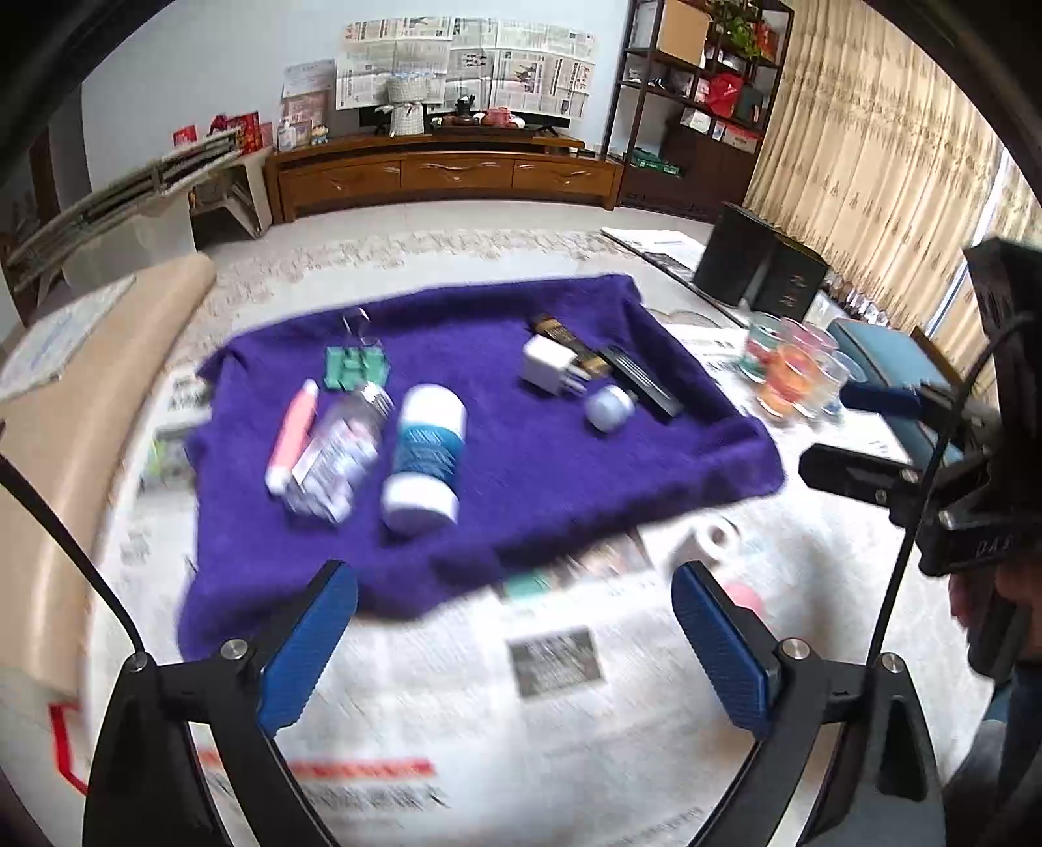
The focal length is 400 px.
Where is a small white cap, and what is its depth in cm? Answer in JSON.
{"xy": [417, 504], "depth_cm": 17.4}
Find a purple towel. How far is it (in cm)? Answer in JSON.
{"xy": [544, 487], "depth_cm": 22.5}
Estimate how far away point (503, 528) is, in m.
0.171
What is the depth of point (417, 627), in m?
0.173
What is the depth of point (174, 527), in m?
0.180
